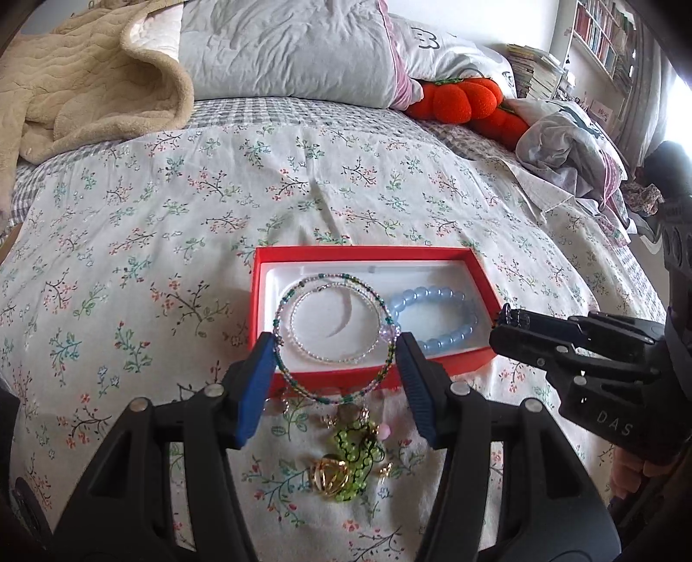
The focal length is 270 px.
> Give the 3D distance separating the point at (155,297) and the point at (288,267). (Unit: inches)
4.9in
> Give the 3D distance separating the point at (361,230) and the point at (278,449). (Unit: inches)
8.8in
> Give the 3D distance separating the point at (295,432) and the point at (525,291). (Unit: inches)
12.0in
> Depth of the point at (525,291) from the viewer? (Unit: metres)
0.273m
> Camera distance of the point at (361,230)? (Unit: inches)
11.2in
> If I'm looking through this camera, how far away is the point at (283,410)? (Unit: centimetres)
16.1cm
